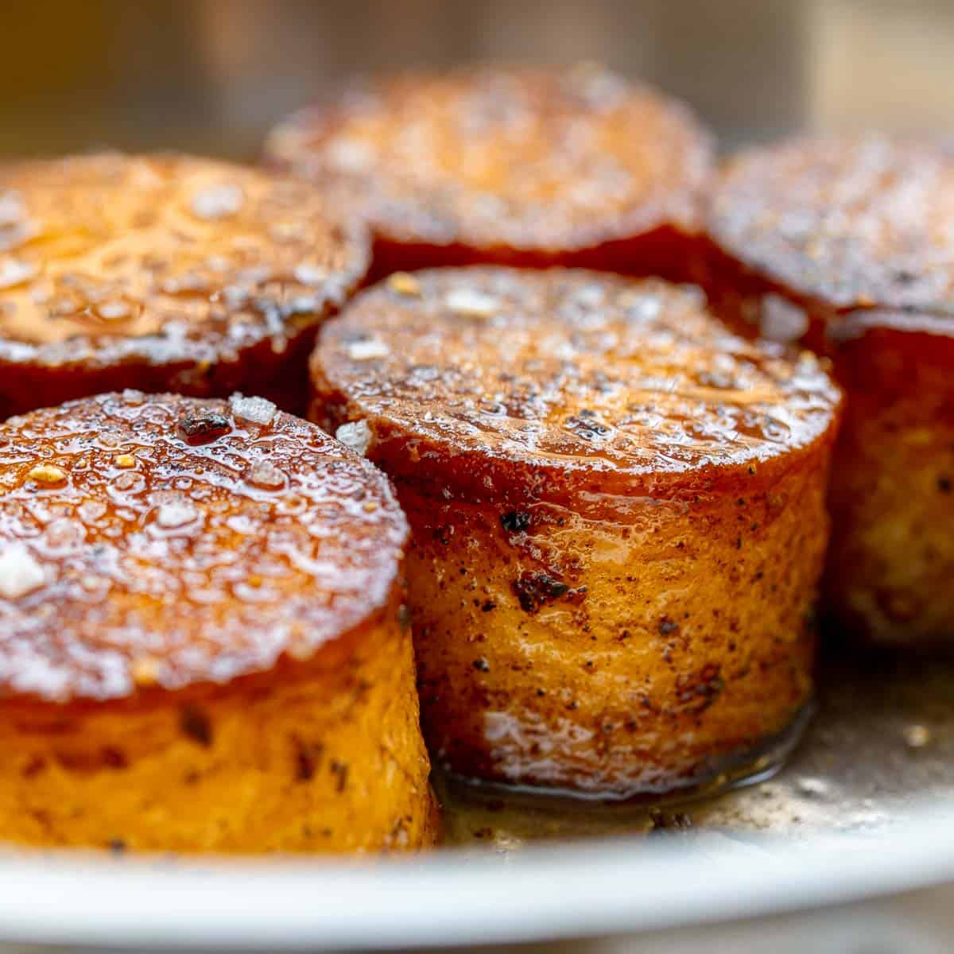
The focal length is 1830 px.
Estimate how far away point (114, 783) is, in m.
0.13
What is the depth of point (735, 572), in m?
0.15
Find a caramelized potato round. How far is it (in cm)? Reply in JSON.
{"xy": [590, 520], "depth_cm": 14.7}
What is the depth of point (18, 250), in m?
0.18
